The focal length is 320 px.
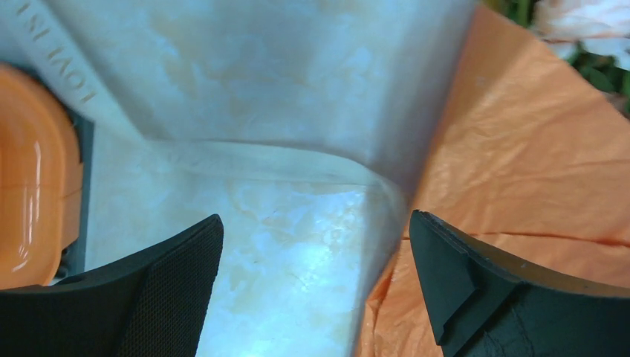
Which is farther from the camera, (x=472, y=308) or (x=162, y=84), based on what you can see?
(x=162, y=84)

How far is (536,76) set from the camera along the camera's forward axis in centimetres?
15.7

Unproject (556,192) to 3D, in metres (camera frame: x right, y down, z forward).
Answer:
(0.147, 0.009, 0.198)

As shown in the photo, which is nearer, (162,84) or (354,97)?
(162,84)

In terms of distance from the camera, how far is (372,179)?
0.766 ft

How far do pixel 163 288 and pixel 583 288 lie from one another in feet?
0.336

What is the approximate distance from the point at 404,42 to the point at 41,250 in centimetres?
25.9

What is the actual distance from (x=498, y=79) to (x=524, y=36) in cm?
2.2

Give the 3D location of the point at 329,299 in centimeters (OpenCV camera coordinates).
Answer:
(0.7, 9.5, 25.2)

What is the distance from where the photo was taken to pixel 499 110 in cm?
16.6

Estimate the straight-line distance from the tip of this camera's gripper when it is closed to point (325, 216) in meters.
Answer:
0.085

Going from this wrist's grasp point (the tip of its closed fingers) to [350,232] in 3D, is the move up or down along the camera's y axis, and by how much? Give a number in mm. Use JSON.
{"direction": "down", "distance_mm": 21}

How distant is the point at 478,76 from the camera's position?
0.554 ft

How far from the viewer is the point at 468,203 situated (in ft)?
0.637

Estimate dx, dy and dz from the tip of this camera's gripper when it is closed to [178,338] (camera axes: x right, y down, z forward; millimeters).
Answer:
(-45, 32, -48)

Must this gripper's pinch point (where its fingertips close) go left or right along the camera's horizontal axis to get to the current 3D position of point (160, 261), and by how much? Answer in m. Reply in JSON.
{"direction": "left", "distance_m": 0.045}

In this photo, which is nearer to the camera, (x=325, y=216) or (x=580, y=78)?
(x=580, y=78)

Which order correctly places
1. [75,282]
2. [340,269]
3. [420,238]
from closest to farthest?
[75,282] → [420,238] → [340,269]

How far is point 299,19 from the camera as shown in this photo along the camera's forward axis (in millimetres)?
198

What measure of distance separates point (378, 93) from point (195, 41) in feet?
0.393

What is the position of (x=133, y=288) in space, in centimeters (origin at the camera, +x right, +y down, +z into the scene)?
(-4.5, 2.7, 7.7)

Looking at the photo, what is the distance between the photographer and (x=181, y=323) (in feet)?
0.337

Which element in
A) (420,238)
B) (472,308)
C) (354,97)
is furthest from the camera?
(354,97)

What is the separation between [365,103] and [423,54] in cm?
5.1

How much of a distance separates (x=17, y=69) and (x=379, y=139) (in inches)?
8.53

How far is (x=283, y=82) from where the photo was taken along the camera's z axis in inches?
8.09

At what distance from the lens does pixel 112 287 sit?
70mm
